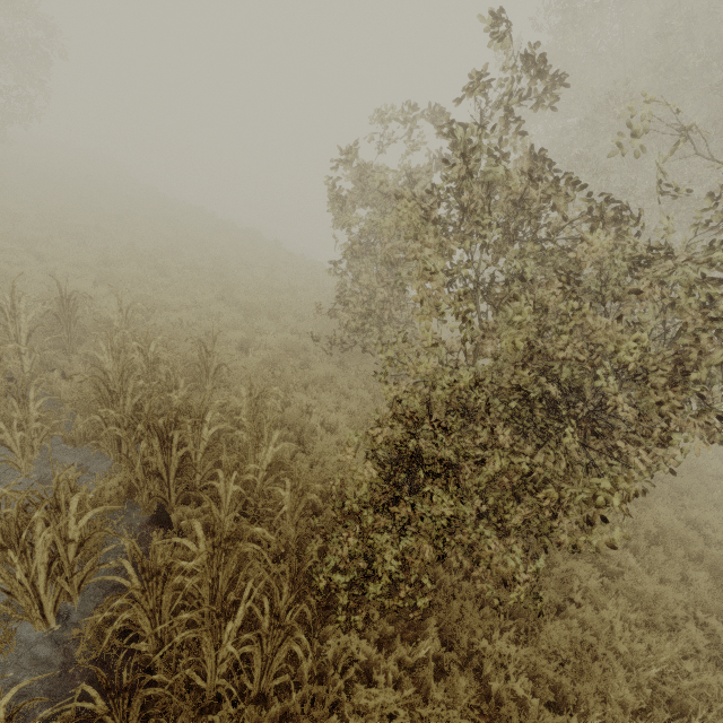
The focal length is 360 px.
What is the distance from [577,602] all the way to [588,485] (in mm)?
2324

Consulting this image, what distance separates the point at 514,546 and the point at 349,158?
257 inches

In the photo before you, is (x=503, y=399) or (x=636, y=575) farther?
(x=636, y=575)

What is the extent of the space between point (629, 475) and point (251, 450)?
4.37 m

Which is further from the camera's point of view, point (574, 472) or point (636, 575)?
point (636, 575)

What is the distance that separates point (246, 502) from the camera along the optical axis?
5.31 meters

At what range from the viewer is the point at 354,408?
25.7ft

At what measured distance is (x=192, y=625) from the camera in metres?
3.65

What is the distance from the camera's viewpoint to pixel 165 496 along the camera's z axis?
15.9 ft

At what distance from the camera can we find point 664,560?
620cm

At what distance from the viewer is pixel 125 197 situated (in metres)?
21.4

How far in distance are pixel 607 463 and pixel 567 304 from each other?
1830 mm

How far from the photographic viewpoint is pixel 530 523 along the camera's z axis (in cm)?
449

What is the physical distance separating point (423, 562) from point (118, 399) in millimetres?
4507

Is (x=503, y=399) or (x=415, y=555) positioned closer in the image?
(x=415, y=555)

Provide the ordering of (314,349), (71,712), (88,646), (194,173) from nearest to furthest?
(71,712)
(88,646)
(314,349)
(194,173)

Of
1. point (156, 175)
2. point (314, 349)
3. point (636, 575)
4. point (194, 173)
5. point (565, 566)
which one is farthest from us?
point (194, 173)

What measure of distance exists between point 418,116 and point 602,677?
909 centimetres

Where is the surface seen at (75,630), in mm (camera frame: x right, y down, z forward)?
(-2629, 2473, 3318)

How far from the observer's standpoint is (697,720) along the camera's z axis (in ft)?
13.1
